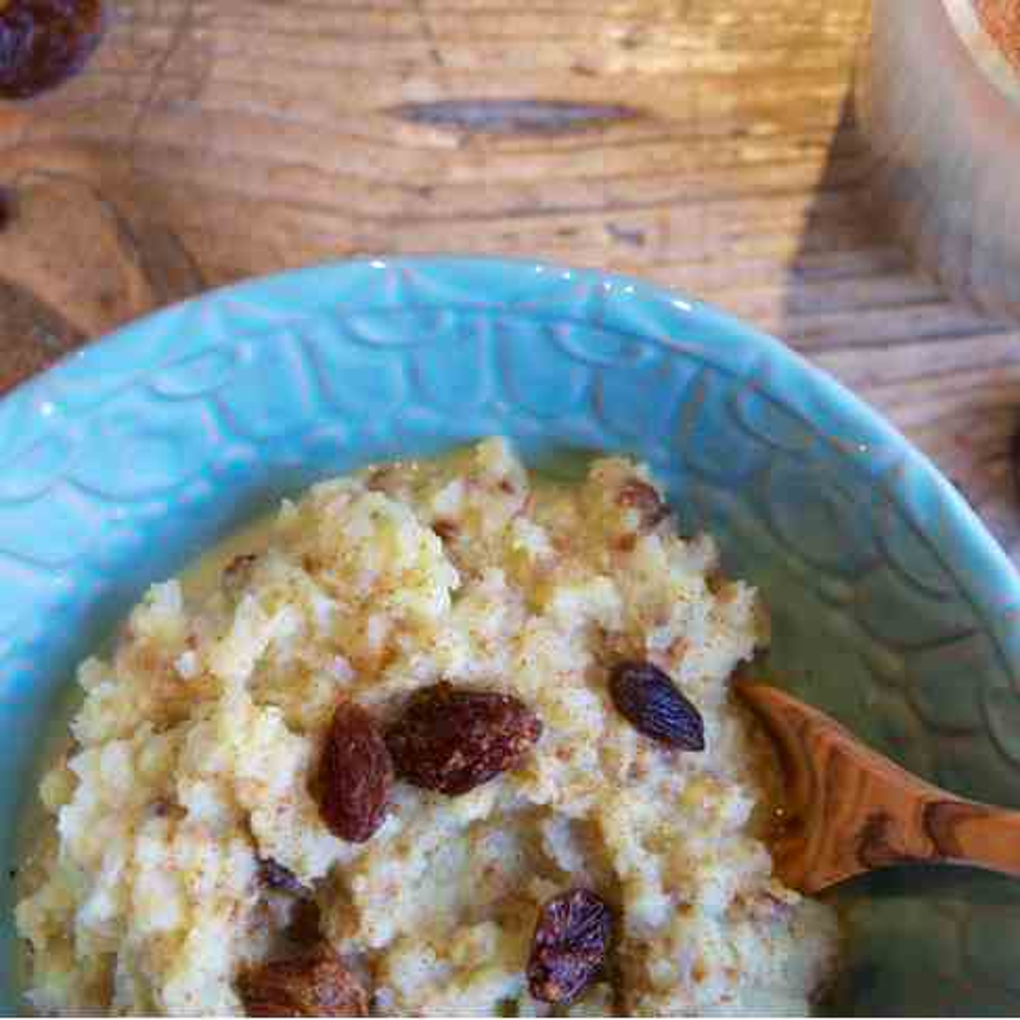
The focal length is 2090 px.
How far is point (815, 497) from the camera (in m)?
0.333
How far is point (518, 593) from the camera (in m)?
0.320
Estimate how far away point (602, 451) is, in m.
0.347
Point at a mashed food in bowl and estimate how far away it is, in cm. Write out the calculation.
Pixel: (426, 773)
Opposite edges: (49, 817), (752, 729)
Apparent span = √((752 − 49)² + (817 − 729)²) = 708 px
Actual span ≈ 10.5 cm
Depth = focal length × actual span / apparent span = 2090 × 10.5 / 708 = 31.0 cm
